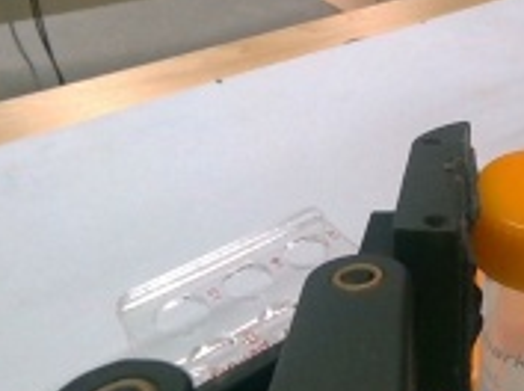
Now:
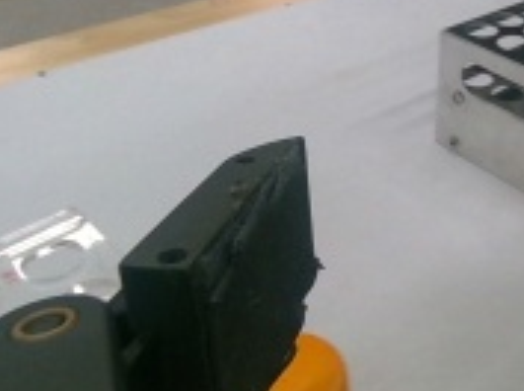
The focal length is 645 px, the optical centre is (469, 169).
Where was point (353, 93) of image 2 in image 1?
[493, 110]
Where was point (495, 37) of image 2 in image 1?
out of view
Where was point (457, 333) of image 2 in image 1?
out of view
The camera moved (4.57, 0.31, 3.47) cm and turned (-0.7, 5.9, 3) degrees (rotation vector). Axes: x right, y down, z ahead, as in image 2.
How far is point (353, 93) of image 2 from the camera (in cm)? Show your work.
In image 1: (493, 110)
Lens distortion: small
Corrected for the turn = (493, 110) rotated by (0.7, -5.9, -3) degrees = (423, 102)
Shift in x = 423 - 353 = 70 px
Pixels from centre = 423 - 469 = -46 px
Depth = (focal length × move right - pixels from centre × move ahead) / shift = (645 × 4.57 - (-46) × 3.47) / 70 = (2947.65 - (-159.62)) / 70 = 3107.27 / 70 = 44.4 cm
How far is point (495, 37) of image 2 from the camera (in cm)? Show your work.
In image 1: out of view, so can't triangulate
Estimated depth ≈ 35.1 cm
